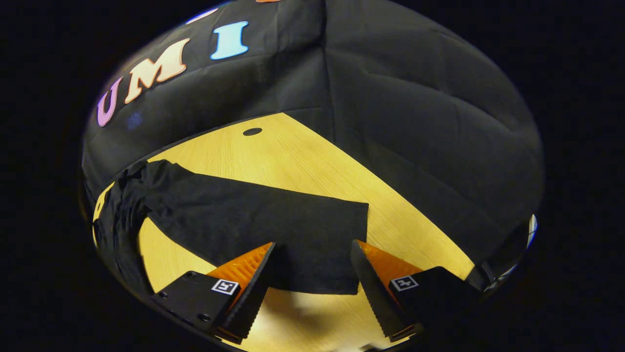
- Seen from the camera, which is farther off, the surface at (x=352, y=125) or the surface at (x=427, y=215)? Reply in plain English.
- Of the two, the surface at (x=352, y=125) and the surface at (x=427, y=215), the farther is the surface at (x=352, y=125).
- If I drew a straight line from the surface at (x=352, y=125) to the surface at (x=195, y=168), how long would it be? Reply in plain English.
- The distance separating the surface at (x=352, y=125) and the surface at (x=195, y=168) is roughly 689 mm.
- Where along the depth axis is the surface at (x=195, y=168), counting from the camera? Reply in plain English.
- The camera depth at the surface at (x=195, y=168) is 279 mm.
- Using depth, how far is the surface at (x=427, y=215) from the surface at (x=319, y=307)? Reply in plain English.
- In the real scene, the surface at (x=427, y=215) and the surface at (x=319, y=307) are separated by 636 mm, point to point.
